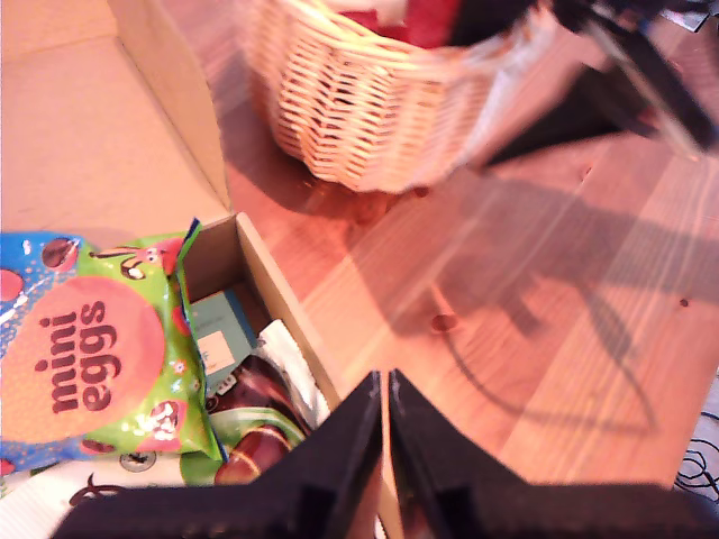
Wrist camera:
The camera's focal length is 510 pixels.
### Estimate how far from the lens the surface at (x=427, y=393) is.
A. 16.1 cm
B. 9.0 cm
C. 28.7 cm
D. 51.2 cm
C

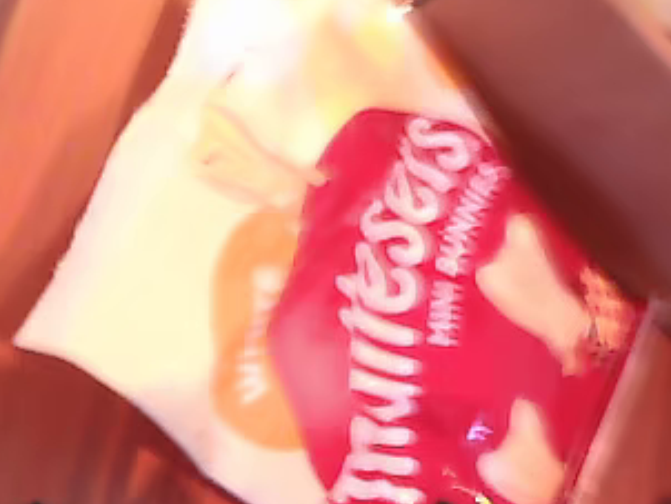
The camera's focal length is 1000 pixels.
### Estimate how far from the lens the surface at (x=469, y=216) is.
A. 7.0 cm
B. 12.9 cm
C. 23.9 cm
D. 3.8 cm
C

